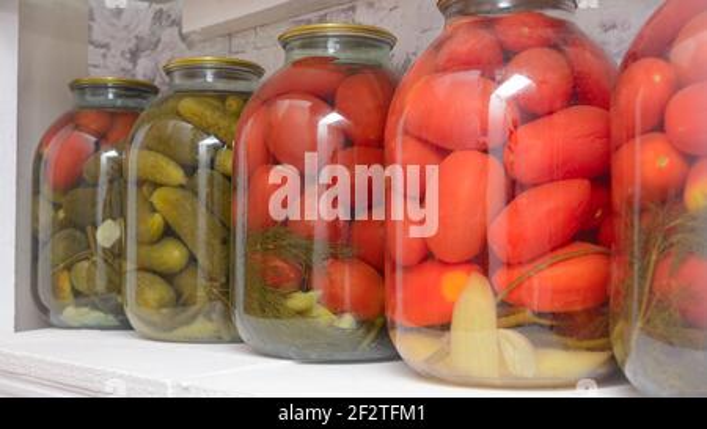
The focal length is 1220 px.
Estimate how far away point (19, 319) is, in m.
1.07
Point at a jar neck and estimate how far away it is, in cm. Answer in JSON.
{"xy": [340, 49], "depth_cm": 90.6}
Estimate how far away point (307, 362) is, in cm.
86.4
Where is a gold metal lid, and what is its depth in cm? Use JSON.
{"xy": [338, 32], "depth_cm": 89.6}
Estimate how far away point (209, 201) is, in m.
0.95
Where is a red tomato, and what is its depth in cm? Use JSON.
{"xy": [560, 280], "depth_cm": 75.1}
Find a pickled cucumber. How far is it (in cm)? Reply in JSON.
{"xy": [195, 228], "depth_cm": 94.6}
